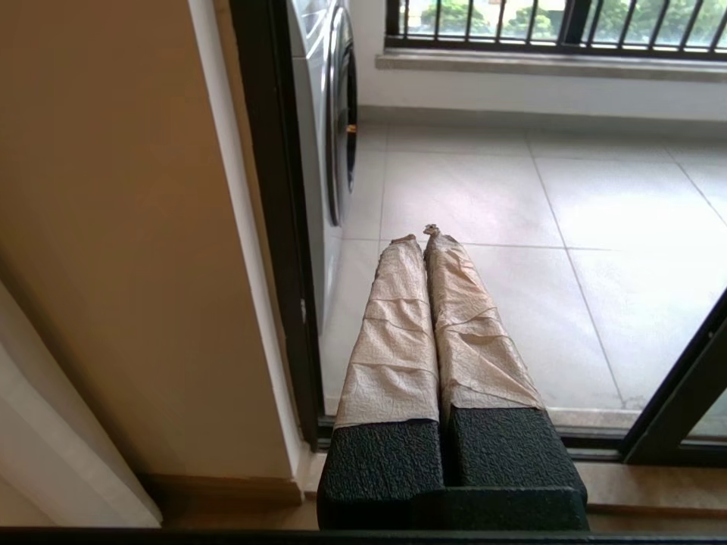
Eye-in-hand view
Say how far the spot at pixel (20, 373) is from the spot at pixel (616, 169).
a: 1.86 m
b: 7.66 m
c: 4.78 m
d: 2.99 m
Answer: a
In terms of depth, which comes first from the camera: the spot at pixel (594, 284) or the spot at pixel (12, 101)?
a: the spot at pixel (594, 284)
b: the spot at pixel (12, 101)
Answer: b
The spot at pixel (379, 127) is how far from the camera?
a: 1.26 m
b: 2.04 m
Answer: b
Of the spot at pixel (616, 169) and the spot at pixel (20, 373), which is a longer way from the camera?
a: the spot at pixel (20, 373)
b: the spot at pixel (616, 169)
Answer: b
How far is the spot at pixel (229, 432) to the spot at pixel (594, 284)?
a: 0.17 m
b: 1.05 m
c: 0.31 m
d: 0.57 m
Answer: b
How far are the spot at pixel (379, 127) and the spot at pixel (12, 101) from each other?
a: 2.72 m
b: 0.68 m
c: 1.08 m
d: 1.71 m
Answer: d
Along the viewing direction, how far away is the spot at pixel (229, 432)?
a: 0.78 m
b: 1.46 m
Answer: a
